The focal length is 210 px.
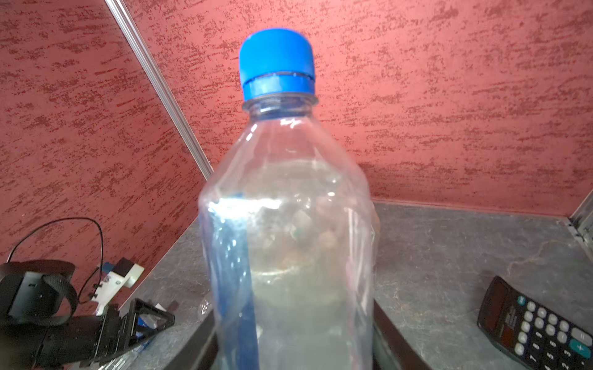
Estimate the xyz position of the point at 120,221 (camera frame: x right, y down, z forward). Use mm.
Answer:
(-556, 120, 670)

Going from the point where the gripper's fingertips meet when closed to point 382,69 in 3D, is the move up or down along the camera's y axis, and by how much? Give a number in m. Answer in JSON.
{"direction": "up", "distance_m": 0.291}

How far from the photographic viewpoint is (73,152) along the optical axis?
0.565 metres

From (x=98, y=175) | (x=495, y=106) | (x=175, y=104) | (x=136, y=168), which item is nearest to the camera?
(x=495, y=106)

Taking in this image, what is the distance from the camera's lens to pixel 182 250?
2.418ft

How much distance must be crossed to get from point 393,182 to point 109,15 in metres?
0.985

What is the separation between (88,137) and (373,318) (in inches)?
32.15

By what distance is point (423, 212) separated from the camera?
62.2 cm

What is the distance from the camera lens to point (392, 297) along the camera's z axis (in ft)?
1.555

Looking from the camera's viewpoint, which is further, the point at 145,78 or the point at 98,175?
the point at 145,78

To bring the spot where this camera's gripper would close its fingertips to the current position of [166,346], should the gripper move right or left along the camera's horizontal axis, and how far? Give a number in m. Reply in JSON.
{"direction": "left", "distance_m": 0.308}

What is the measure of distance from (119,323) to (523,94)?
0.833 meters

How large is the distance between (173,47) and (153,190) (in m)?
0.456

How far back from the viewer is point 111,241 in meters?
0.651

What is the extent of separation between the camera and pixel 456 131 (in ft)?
1.653

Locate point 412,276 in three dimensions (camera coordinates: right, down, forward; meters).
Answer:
(0.286, 0.213, 0.497)

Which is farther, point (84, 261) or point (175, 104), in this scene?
point (175, 104)

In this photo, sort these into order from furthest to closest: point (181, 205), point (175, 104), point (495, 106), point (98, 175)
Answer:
point (181, 205)
point (175, 104)
point (98, 175)
point (495, 106)

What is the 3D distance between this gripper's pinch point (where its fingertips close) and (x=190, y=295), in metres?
0.634

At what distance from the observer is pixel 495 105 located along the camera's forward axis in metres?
0.448

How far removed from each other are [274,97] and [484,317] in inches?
21.06

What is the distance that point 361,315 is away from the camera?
0.066 m

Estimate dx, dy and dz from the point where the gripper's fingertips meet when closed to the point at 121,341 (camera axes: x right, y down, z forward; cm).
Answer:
(-25.0, 16.7, 20.7)

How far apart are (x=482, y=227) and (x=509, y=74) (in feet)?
1.130

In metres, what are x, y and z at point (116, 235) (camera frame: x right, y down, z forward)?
(-0.561, 0.160, 0.661)

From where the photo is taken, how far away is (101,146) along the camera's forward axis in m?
0.619
